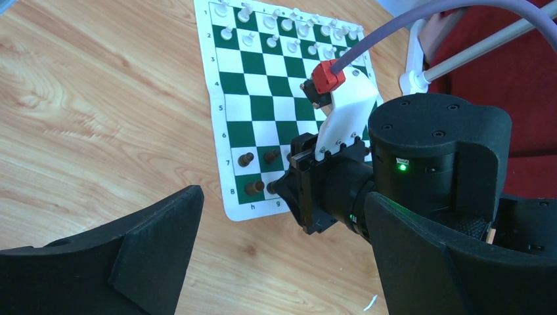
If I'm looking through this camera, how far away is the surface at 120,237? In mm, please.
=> around 79 mm
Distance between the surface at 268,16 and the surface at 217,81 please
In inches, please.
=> around 6.2 in
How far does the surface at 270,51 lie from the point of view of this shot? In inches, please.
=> around 17.3 in
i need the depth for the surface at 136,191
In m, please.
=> around 0.306 m
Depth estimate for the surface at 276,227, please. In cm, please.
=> around 37.5 cm
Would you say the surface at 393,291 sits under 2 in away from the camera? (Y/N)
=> N
